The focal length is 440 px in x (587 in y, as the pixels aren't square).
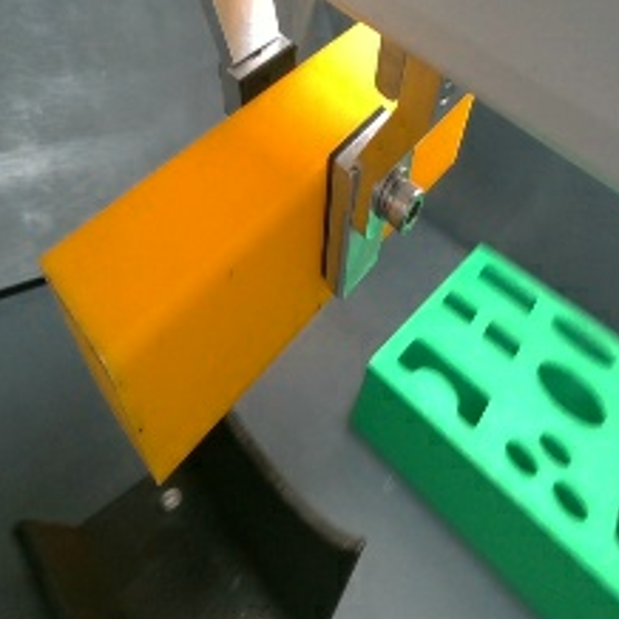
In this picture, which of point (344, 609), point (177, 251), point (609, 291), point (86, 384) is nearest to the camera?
point (177, 251)

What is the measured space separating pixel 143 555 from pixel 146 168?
278 millimetres

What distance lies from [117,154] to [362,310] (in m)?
0.256

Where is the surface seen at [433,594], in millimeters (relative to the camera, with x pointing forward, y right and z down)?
(275, 76, 132)

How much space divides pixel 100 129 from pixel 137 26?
0.332ft

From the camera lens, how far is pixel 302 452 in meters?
0.315

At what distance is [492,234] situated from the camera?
549 mm

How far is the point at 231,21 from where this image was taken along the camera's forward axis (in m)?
0.120

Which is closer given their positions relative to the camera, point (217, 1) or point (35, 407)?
point (217, 1)

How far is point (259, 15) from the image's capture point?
0.412 ft

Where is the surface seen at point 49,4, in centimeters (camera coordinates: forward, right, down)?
(37.6, -23.0, -20.3)

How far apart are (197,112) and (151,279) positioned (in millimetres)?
412

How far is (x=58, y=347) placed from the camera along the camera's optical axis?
12.31 inches

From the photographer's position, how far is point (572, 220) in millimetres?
503

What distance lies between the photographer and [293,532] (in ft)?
0.723

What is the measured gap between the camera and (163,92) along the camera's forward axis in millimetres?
439

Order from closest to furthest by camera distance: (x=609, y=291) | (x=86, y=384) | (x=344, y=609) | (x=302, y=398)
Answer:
(x=344, y=609)
(x=86, y=384)
(x=302, y=398)
(x=609, y=291)

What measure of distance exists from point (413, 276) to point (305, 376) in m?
0.197

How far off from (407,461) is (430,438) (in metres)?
0.026

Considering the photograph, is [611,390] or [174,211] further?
[611,390]

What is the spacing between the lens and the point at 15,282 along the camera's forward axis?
0.328 m

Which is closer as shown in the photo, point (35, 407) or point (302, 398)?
point (35, 407)

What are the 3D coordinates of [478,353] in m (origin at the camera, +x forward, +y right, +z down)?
(0.355, 0.132, 0.026)
